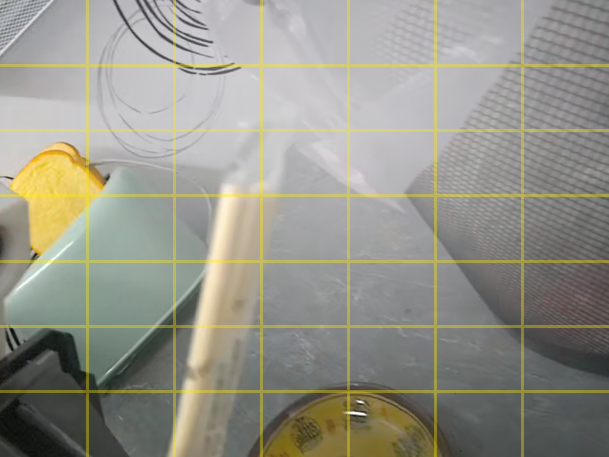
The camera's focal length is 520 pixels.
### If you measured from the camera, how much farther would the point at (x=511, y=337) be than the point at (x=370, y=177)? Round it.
4 inches

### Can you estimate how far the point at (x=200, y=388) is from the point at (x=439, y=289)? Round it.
14 inches

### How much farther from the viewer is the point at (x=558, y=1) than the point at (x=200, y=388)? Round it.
4 inches

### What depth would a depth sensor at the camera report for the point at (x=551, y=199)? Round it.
10 inches

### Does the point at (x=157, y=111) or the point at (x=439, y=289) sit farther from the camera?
the point at (x=157, y=111)

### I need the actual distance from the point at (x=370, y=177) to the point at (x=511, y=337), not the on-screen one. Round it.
7 inches

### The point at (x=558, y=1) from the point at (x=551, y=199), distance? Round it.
3 inches

